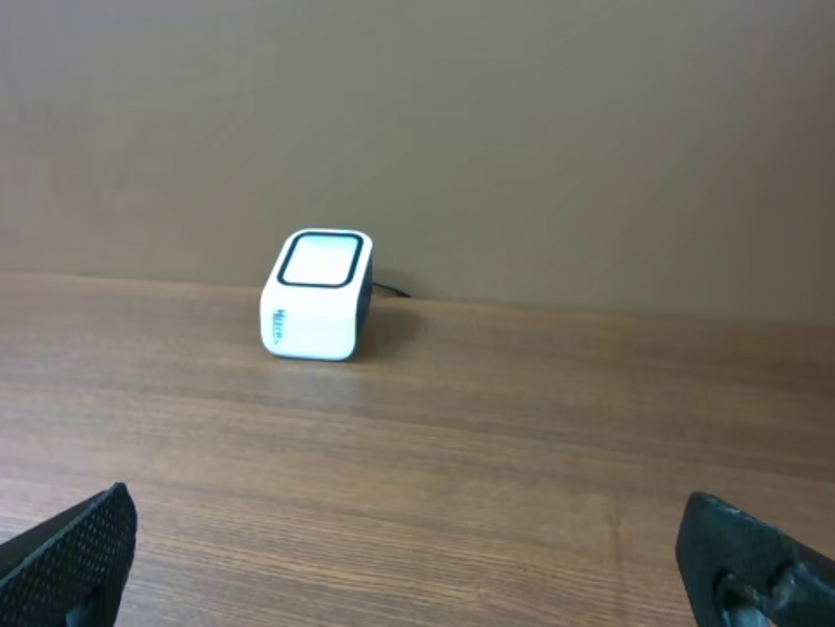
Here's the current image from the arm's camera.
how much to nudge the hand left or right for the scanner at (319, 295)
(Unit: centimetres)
left: 8.1 cm

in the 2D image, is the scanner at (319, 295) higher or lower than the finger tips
higher

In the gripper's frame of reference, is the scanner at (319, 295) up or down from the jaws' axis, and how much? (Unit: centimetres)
down: 12.4 cm

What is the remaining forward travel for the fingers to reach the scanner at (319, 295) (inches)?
approximately 15.4 in

